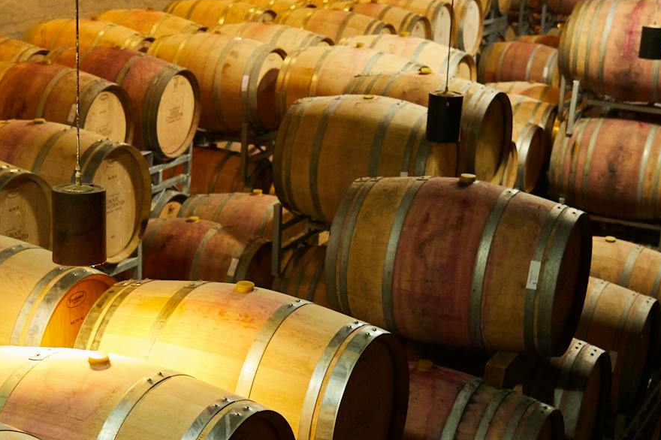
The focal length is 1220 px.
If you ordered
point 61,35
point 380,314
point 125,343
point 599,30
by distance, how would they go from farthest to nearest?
point 61,35 → point 599,30 → point 380,314 → point 125,343

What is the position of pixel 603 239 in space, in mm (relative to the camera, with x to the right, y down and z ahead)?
(1460, 114, 6684)

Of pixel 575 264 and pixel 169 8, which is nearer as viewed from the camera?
pixel 575 264

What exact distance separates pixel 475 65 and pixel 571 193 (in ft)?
9.83

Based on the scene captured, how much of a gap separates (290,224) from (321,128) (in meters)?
0.72

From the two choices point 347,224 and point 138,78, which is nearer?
point 347,224

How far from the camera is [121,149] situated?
638 centimetres

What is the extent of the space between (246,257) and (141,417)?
356cm

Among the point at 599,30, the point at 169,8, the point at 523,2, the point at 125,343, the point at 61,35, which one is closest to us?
the point at 125,343

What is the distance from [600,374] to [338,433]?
1878 millimetres

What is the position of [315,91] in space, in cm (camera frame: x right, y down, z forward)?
(-11, -84, 815)

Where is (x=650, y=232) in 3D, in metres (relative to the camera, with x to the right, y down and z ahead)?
(2.18, 0.10, 8.54)

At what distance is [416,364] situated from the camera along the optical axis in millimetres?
4280

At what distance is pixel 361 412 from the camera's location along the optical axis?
3.49 m

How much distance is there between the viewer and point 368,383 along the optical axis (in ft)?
11.6

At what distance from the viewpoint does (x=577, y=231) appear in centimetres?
444

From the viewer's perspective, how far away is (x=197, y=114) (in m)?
8.53

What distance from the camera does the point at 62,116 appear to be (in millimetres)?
7475

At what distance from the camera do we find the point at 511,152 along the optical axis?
303 inches

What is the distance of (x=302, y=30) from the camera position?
996 cm

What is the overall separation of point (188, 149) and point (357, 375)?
17.6 feet

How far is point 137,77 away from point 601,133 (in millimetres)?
3008
